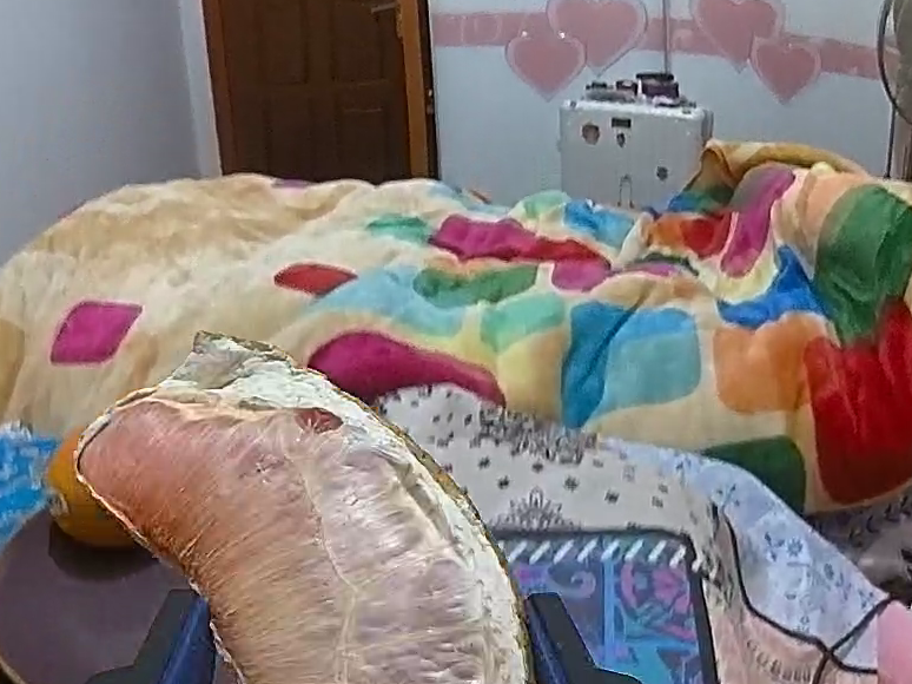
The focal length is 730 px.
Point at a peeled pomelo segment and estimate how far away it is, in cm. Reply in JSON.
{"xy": [362, 597], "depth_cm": 11.2}
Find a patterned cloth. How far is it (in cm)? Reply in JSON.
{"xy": [806, 320], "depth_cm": 54.6}
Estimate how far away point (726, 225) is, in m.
0.896
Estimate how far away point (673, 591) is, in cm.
26.7
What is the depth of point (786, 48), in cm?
158.5
